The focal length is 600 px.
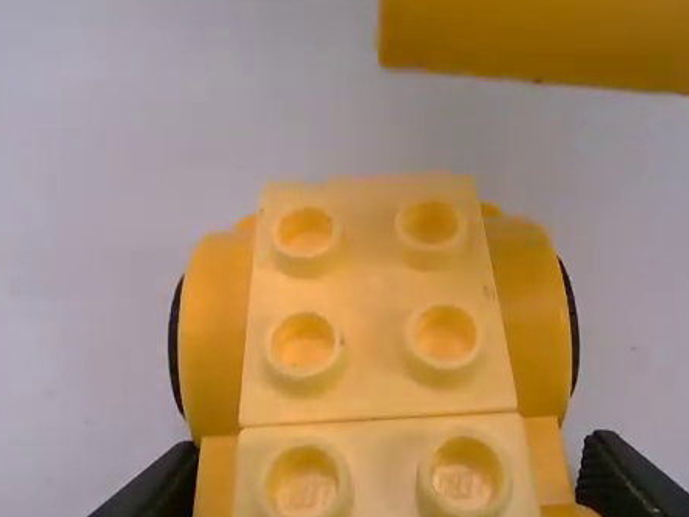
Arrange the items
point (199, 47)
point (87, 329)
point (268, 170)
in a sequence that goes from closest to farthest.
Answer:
point (87, 329) → point (268, 170) → point (199, 47)

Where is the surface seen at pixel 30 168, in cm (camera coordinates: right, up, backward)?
(-7.7, 2.2, -15.3)

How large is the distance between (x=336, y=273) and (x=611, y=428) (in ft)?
0.224

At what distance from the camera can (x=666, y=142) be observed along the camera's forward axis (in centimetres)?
14.5

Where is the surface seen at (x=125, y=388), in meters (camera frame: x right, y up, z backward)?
(-0.042, -0.025, -0.120)

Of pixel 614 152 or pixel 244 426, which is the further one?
pixel 614 152

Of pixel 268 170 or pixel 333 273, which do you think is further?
pixel 268 170

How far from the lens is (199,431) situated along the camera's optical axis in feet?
0.268

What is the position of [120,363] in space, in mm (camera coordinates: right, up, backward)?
(-44, -21, -123)

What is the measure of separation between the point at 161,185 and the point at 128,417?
2.22 inches

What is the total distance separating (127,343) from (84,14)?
0.378ft

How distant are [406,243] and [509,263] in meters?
0.017

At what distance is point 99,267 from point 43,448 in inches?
1.54

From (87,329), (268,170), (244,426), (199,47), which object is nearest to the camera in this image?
(244,426)

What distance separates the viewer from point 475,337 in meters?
0.066

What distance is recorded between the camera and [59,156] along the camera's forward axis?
0.507 feet

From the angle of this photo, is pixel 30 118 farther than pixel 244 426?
Yes

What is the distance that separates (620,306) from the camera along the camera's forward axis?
0.122 metres

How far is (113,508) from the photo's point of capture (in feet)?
0.230

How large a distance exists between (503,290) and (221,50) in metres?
0.127

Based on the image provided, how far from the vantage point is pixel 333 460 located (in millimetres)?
60

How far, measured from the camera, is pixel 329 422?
0.064 metres

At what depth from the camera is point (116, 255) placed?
0.450 feet
